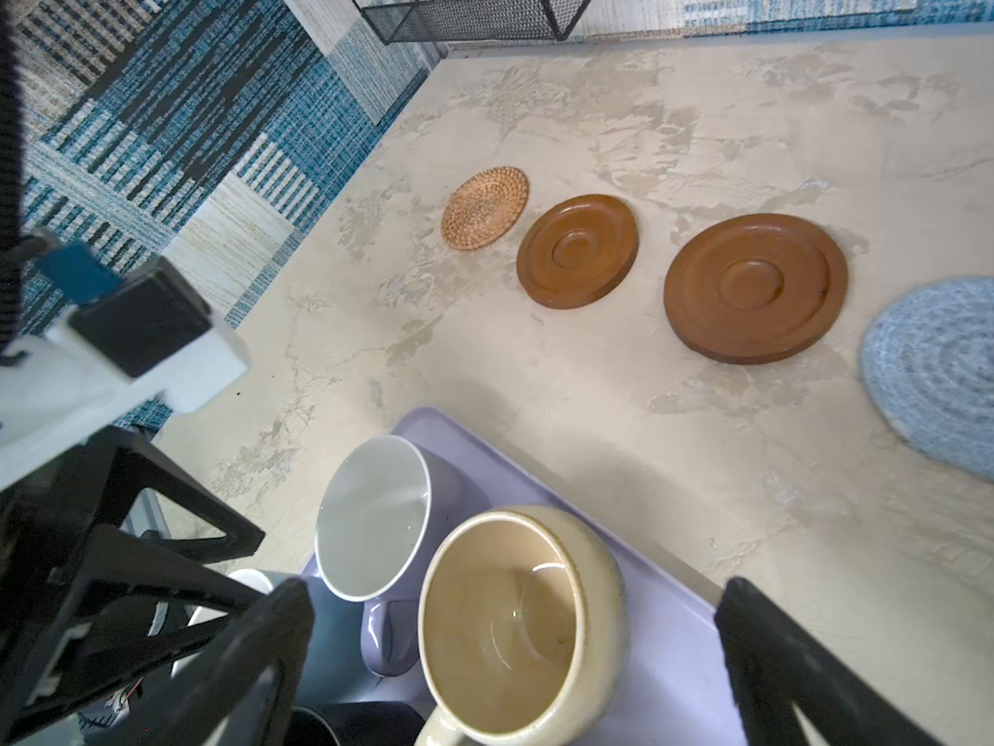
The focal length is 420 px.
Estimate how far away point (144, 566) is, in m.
0.148
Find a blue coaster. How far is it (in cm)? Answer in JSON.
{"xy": [988, 355], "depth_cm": 21.9}
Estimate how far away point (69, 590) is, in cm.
13.2
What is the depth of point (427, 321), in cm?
42.9
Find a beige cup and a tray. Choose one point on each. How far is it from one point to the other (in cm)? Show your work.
Beige cup: at (524, 625), depth ≈ 25.7 cm
Tray: at (673, 700), depth ≈ 22.0 cm
Gap across the image ≈ 7.9 cm
Depth gap = 25.7 - 22.0 = 3.7 cm
Distance = √(gap across the image² + depth gap²) = √(7.9² + 3.7²) = 8.7 cm
